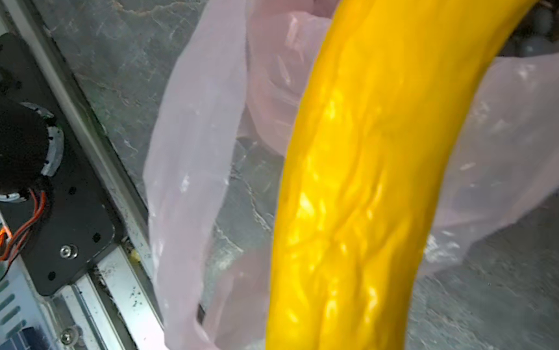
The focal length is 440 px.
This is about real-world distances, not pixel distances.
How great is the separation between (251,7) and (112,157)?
0.197m

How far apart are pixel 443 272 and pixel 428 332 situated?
34 millimetres

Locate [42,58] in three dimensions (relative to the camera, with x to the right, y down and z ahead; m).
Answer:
(-0.190, -0.090, 0.386)

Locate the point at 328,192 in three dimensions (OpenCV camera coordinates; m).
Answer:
(0.008, 0.002, 0.064)

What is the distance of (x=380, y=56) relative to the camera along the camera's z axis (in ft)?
0.201

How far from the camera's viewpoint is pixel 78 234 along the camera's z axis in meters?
0.334

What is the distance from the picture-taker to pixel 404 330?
67 millimetres

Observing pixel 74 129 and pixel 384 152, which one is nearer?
pixel 384 152

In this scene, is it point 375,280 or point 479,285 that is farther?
point 479,285

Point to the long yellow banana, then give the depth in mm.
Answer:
(384, 142), 62 mm

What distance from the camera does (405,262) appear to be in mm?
64

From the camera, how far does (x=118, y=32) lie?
37.0cm

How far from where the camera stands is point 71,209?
340mm

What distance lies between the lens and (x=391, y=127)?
6.1 centimetres

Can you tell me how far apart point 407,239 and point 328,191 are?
0.044 ft

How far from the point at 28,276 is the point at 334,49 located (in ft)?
1.138

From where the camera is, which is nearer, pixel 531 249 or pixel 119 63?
pixel 531 249

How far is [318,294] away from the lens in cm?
6.6
